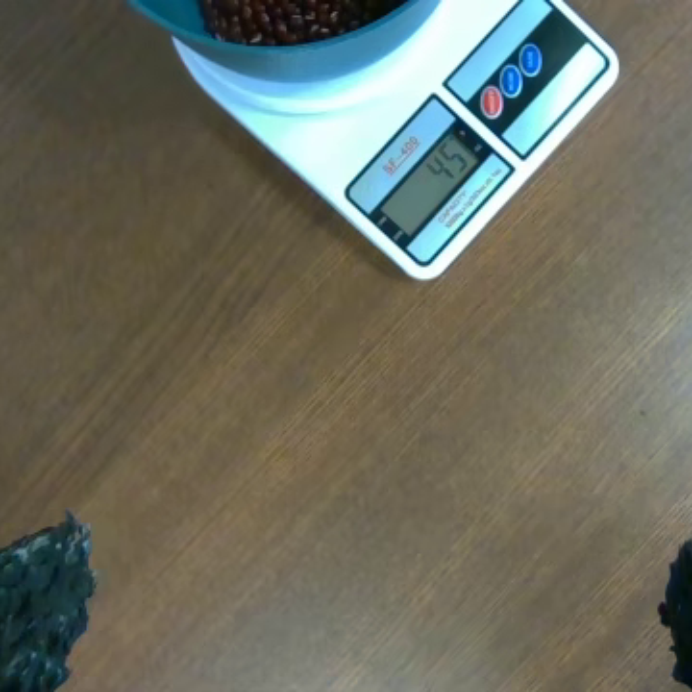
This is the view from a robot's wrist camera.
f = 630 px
How far do the fingertips need to slide left or right to match up with the scale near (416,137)?
=> 0.013 m right
Looking through the gripper camera, what's the vertical distance between the gripper's aim line and the display near (450,164)?
=> 0.018 m up
Would the gripper still be short of the display near (450,164) after advancing 0.5 m in the direction it points? Reply YES or NO.
=> NO
Which way in the onboard image, up or down, gets the tool pointing at the scale?
=> up
how far ahead along the gripper direction is the scale
=> ~0.252 m
